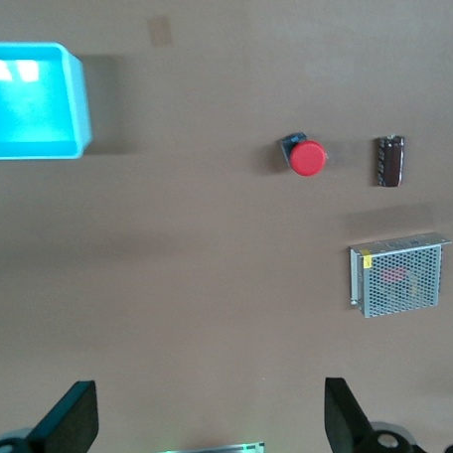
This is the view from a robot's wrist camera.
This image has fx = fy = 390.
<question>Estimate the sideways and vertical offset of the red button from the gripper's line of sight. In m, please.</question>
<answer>right 0.086 meters and up 0.133 meters</answer>
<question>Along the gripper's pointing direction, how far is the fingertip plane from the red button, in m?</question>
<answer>about 0.263 meters</answer>
